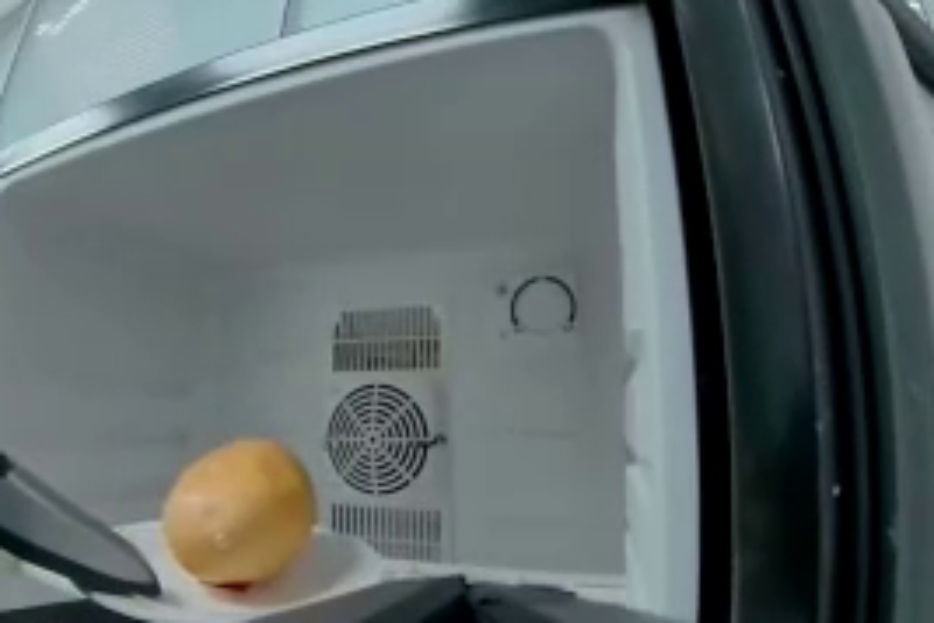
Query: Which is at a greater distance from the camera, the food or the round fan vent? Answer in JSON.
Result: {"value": "round fan vent"}
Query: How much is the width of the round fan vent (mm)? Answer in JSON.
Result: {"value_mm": 81}
